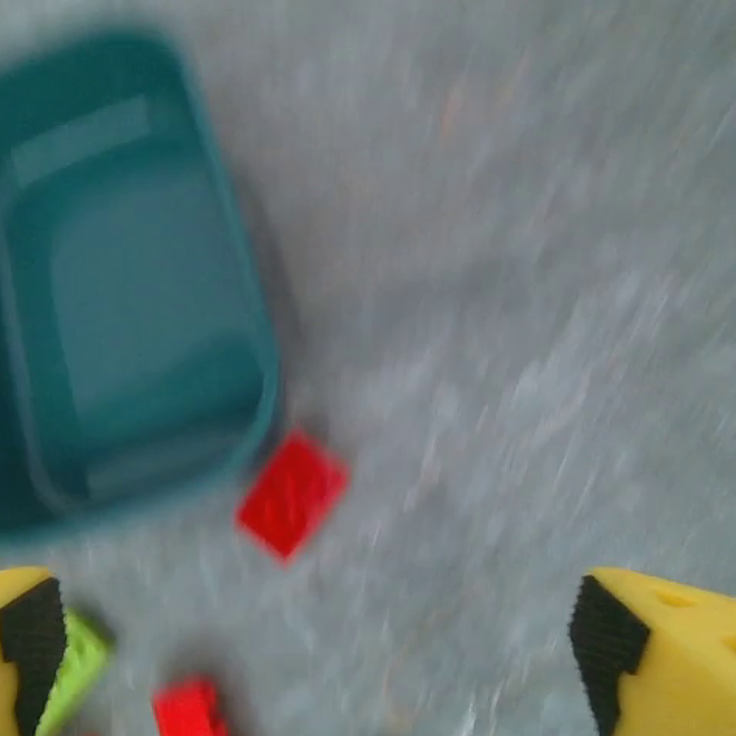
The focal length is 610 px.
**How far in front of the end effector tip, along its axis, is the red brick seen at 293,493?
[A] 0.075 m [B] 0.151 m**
[B] 0.151 m

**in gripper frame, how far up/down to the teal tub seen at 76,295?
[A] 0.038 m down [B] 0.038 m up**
[A] 0.038 m down

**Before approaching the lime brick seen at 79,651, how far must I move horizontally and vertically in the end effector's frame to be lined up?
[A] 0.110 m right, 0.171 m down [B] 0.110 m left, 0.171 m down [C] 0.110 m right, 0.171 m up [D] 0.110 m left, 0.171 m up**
[B] 0.110 m left, 0.171 m down

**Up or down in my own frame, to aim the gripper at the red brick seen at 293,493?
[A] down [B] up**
[A] down

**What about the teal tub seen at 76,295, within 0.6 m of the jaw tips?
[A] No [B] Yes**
[B] Yes

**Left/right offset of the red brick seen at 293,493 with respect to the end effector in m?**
0.010 m left.

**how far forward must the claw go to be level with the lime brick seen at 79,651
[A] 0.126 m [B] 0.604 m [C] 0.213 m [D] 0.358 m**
[A] 0.126 m

